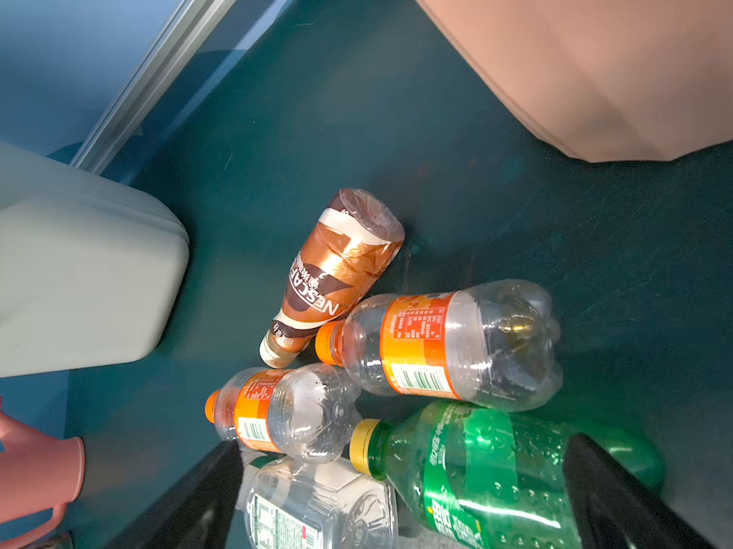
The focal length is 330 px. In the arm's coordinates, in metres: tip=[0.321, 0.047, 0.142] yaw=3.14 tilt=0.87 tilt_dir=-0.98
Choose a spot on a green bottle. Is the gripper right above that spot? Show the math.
Green bottle: at (468, 461)
Spot straight below the gripper: (482, 410)
Offset right in the picture ≈ -0.005 m
Offset up in the picture ≈ -0.020 m
Picture right, in the arm's axes = (cos(yaw), sin(yaw)) = (cos(3.14), sin(3.14)) = (-1.000, 0.002)
Picture up, in the arm's axes = (-sin(yaw), cos(yaw)) = (-0.002, -1.000)
Move = offset right × picture right + offset up × picture up = -0.005 × (-1.000, 0.002) + (-0.020) × (-0.002, -1.000) = (0.005, 0.020) m
Goal = tip + move = (0.321, 0.047) + (0.005, 0.020) = (0.326, 0.067) m
Length of the move = √(0.005² + 0.020²) = 0.021 m
Lined up (within 0.02 m)? 0.021 ≥ 0.02, so no
